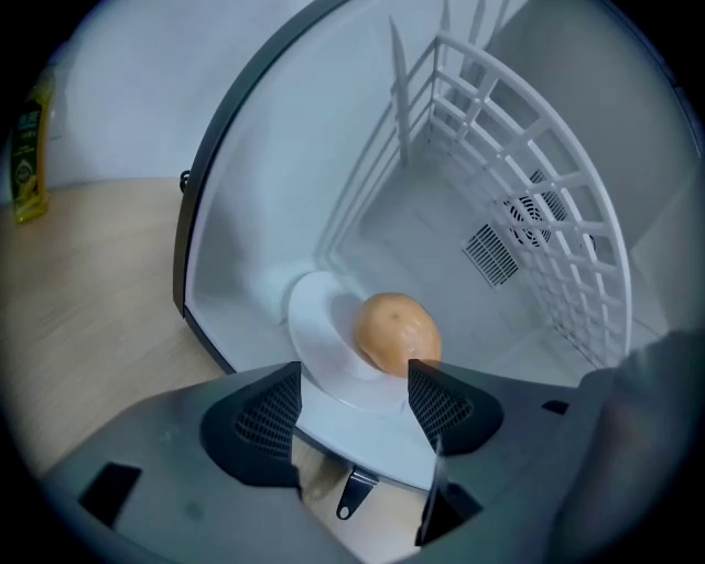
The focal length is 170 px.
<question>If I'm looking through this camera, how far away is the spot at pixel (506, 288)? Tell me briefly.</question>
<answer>I'd say 19.6 centimetres.</answer>
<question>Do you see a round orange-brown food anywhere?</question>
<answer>yes</answer>
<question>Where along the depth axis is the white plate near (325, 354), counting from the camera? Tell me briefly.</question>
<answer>12.3 centimetres.</answer>
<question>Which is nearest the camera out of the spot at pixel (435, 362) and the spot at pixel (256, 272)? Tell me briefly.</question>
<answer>The closer one is the spot at pixel (435, 362).</answer>
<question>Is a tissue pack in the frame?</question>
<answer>no</answer>
